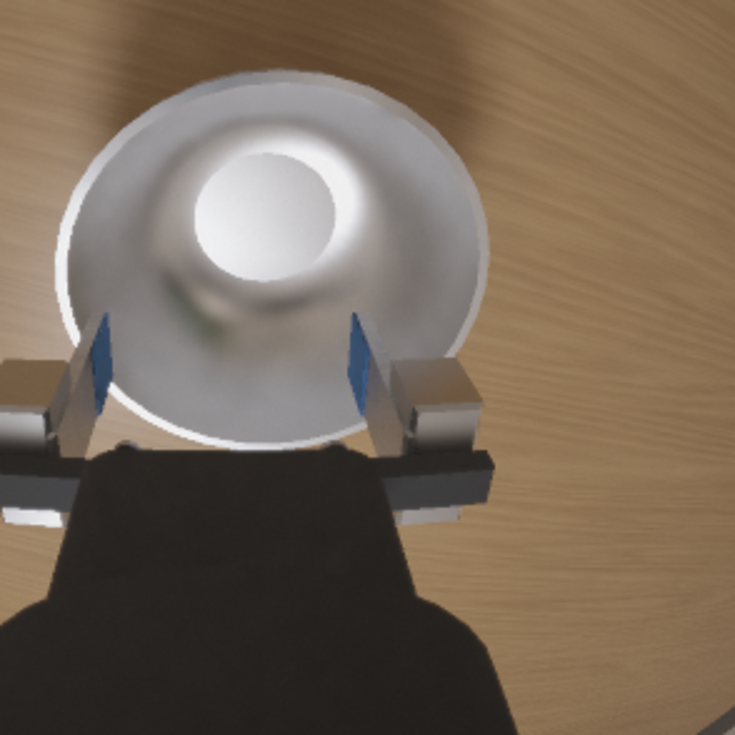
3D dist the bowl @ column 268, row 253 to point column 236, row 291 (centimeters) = 1.8
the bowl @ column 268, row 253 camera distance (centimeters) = 23.1
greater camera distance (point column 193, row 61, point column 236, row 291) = point column 236, row 291
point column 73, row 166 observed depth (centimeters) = 20.1
